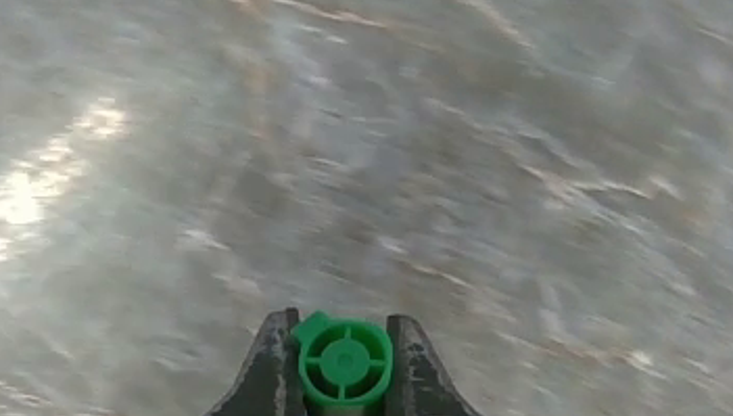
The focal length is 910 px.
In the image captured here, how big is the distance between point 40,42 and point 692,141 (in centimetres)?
13.9

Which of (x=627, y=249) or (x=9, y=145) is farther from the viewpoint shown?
(x=627, y=249)

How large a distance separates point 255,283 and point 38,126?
0.052 meters

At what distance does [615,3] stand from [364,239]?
75mm

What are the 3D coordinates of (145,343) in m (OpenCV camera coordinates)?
(-0.044, 0.027, 0.180)

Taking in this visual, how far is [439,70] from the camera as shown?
0.190 m

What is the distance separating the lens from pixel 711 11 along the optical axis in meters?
0.201

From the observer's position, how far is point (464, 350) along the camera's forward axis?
0.192 metres

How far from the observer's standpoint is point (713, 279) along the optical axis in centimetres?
20.2

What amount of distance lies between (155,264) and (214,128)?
0.097ft

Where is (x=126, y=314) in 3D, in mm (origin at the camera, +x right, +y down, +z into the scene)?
(-48, 21, 179)

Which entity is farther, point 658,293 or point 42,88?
point 658,293

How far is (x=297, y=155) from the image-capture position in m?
0.185

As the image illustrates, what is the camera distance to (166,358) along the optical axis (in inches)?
7.13

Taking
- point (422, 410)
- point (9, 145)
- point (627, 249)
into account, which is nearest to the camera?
point (422, 410)

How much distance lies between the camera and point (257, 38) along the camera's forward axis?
0.183 meters

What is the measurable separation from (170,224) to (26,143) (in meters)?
0.032

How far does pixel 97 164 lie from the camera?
17.8 centimetres

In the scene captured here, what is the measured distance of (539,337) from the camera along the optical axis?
0.641ft

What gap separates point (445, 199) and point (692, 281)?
0.196 feet

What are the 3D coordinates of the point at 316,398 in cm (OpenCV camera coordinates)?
(-0.6, 2.4, 11.2)

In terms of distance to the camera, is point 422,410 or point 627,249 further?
point 627,249

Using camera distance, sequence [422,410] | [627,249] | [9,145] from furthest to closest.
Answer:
[627,249]
[9,145]
[422,410]
